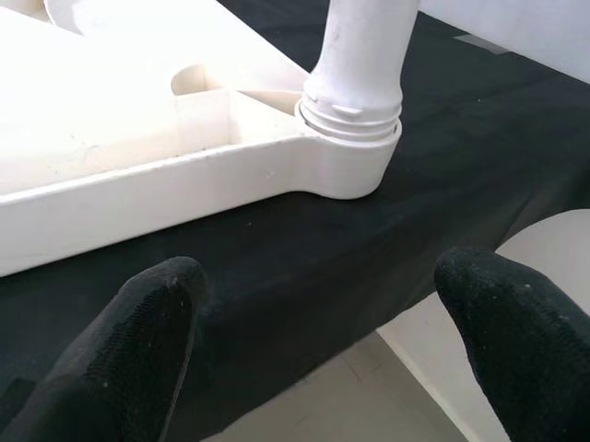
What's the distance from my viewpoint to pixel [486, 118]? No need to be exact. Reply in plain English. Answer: It's roughly 30 cm from the lens.
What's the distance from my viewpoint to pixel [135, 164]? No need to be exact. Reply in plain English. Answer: It's roughly 18 cm from the lens.
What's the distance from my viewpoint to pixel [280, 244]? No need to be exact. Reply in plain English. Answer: It's roughly 18 cm from the lens.
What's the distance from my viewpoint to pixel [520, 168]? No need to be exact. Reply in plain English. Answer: It's roughly 26 cm from the lens.
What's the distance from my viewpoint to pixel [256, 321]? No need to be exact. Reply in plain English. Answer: It's roughly 16 cm from the lens.
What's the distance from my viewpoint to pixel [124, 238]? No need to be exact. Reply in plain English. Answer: It's roughly 16 cm from the lens.
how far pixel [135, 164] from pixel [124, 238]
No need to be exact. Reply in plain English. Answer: 4 cm or so.
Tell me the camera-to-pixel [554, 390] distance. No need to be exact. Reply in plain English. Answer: I'd say 6 cm.
